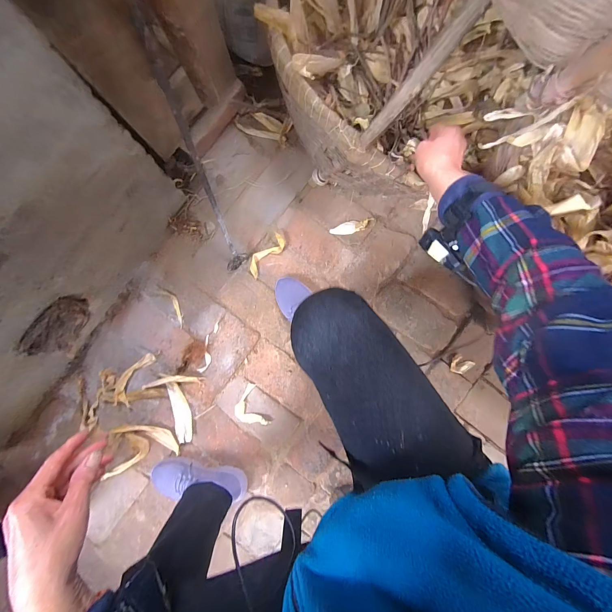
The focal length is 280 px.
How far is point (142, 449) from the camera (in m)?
0.73
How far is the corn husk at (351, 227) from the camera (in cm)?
80.0
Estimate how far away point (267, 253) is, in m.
0.77
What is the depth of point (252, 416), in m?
0.75
